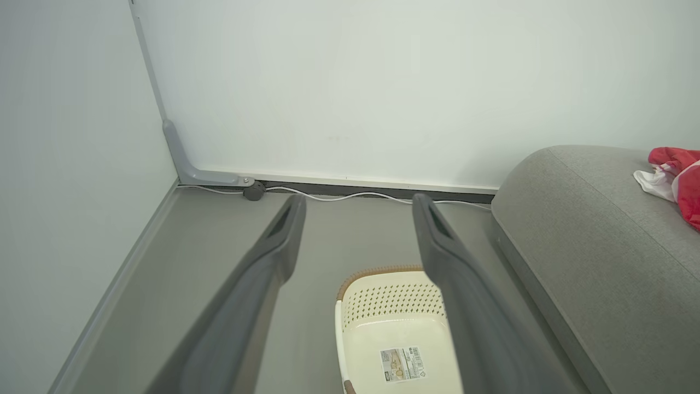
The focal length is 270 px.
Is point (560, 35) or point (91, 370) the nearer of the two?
point (91, 370)

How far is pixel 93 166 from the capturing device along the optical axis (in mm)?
379

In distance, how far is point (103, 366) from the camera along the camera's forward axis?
386 mm

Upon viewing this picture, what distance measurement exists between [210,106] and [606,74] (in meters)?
0.905

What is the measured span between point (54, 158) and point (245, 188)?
0.378m

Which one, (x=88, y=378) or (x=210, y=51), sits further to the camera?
(x=210, y=51)

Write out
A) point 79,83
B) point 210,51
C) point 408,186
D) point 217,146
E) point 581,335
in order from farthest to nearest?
point 408,186
point 217,146
point 210,51
point 581,335
point 79,83

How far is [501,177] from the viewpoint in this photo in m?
0.783

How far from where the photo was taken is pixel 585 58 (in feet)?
1.857

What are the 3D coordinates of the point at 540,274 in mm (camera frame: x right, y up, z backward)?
(371, -167, -508)

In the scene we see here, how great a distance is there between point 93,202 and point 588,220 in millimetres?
779

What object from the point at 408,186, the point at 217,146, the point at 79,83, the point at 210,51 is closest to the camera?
the point at 79,83

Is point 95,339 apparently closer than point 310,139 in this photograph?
Yes

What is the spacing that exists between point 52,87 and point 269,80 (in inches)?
13.09

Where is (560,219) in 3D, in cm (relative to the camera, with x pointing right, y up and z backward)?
(38.4, -5.5, -47.5)

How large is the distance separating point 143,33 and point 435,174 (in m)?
0.726

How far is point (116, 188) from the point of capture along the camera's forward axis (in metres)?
0.428

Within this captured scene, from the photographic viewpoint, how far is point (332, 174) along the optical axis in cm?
72.4

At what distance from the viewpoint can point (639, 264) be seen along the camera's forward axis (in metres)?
0.357

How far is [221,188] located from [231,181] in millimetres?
54

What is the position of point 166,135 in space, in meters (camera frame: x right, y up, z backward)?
(-0.390, 0.115, -0.566)

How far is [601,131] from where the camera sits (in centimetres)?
69.9

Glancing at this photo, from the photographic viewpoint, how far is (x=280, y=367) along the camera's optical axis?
1.405ft
